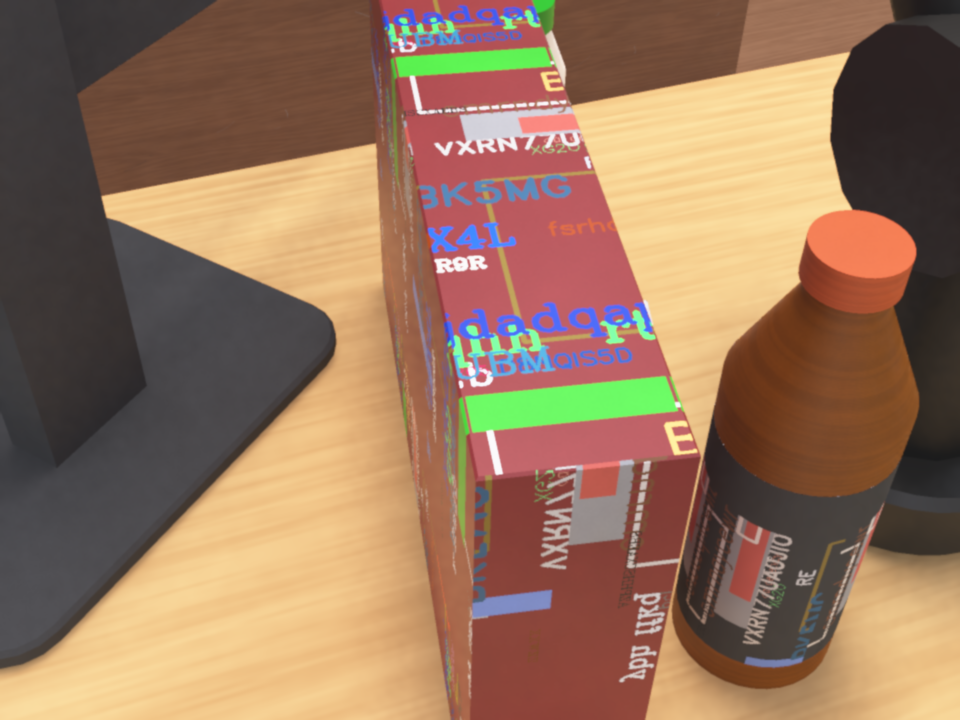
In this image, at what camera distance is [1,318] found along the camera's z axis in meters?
0.47

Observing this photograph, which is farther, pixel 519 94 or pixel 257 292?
pixel 257 292

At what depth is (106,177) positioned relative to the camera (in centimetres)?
102.7

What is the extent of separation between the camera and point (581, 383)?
0.32 m

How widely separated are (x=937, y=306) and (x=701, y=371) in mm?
147

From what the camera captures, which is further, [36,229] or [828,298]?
[36,229]

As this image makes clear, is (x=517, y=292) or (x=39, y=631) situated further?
(x=39, y=631)

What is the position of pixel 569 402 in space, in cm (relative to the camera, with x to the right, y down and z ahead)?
(2.2, 1.1, 31.7)

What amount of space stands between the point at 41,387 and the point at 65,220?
6.9 centimetres

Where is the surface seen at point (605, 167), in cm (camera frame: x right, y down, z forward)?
(6.8, -10.5, 69.2)

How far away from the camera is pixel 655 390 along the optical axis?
321 mm

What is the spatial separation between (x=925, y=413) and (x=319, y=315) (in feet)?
0.88

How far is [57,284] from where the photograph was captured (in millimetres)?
480

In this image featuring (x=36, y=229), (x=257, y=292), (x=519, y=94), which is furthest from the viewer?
(x=257, y=292)

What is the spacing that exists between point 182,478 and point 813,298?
275 mm

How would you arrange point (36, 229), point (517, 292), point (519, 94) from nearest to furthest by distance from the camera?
point (517, 292) → point (519, 94) → point (36, 229)

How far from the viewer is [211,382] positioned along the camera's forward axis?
557 mm

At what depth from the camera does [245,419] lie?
54.2cm

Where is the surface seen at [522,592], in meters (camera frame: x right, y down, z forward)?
(0.011, 0.061, 0.334)

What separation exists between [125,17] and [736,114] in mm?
370

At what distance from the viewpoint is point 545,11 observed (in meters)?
0.57

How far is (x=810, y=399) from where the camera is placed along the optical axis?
1.215ft

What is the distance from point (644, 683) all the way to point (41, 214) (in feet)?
0.88
